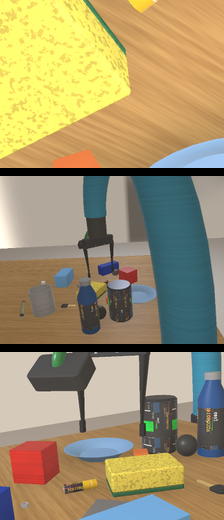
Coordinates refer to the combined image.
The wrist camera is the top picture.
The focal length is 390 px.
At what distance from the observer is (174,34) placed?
199 millimetres

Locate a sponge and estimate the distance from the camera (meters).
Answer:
[2, 68], 0.164 meters

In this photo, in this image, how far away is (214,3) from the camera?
0.620 ft

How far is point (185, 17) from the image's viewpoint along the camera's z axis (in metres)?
0.19

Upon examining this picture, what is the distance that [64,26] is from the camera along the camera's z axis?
15.3 cm
